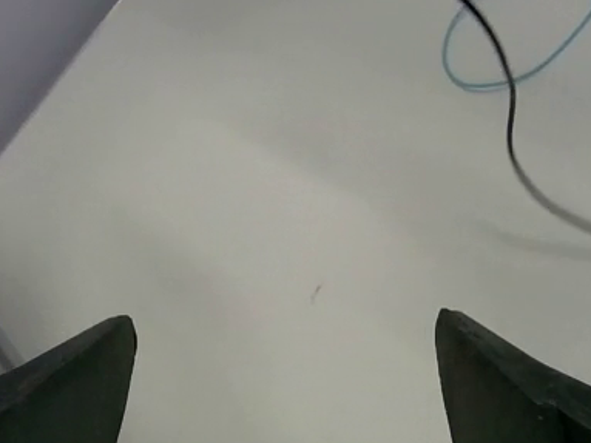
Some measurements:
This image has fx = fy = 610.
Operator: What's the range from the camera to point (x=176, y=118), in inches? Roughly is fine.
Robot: 21 inches
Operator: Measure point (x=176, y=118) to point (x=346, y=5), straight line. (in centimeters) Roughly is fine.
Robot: 17 centimeters
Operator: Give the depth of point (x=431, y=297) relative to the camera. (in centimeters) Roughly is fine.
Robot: 35 centimeters
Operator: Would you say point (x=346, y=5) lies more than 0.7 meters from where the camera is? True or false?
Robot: false
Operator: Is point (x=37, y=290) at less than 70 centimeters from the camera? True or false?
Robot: true
